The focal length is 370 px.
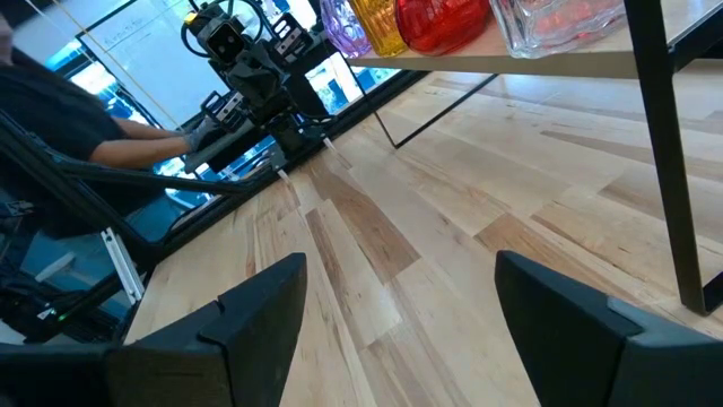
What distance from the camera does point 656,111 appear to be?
13.5 cm

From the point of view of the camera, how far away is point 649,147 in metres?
0.290

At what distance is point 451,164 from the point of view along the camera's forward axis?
1.404 ft

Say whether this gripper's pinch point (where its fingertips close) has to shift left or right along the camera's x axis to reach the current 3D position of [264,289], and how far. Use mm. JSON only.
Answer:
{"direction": "left", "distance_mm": 33}

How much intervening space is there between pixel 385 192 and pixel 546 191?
0.642 ft

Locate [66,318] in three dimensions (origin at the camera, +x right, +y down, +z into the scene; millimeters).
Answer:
(-596, 223, 713)

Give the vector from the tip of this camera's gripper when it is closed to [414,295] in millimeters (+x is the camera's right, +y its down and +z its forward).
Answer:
(27, 56, 193)

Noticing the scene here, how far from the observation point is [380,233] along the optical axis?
0.398 meters

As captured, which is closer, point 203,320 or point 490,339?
point 203,320

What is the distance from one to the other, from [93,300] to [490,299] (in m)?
0.792

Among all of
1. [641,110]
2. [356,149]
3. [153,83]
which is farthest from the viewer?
[153,83]

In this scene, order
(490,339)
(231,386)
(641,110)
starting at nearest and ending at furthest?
1. (231,386)
2. (490,339)
3. (641,110)

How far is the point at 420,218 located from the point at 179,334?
1.083 feet

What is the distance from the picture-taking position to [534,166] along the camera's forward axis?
34.7cm

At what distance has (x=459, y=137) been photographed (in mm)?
469

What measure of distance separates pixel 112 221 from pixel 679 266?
0.793 m

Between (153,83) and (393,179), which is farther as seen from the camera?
(153,83)

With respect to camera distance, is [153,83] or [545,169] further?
[153,83]

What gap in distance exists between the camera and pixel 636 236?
23.8 cm

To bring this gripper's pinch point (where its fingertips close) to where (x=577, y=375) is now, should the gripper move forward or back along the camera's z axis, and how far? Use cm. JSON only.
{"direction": "back", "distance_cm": 3.8}

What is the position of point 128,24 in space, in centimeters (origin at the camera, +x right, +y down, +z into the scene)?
(-181.5, -136.2, 273.3)

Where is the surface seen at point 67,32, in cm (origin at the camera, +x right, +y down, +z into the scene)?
(-226.3, -129.5, 272.0)

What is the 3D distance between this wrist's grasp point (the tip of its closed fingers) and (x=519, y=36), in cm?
13.8

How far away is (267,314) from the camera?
7.4 centimetres

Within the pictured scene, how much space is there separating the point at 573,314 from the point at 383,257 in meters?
0.294

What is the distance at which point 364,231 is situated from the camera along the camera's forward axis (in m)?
0.416

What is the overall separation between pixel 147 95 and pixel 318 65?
8.291 feet
